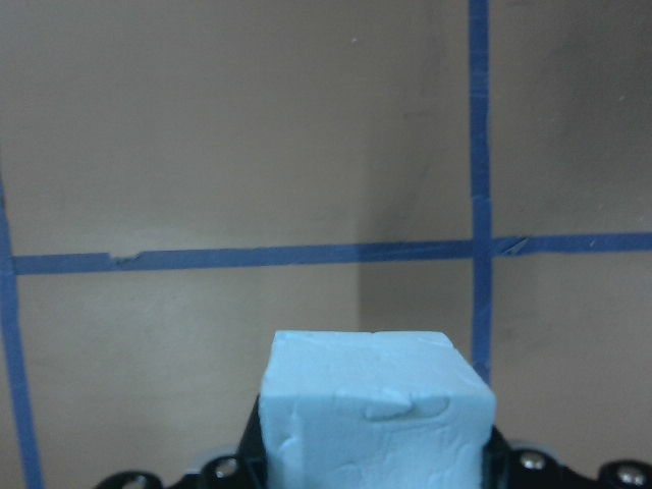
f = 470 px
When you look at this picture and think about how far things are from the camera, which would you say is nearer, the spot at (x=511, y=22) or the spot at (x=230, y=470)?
spot at (x=230, y=470)
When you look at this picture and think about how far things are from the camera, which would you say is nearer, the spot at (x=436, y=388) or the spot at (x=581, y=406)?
spot at (x=436, y=388)
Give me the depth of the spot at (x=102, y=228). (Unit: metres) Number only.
0.239
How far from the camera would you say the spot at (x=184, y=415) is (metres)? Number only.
0.254
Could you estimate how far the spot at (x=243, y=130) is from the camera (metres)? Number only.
0.233
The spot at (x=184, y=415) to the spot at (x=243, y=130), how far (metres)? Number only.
0.153
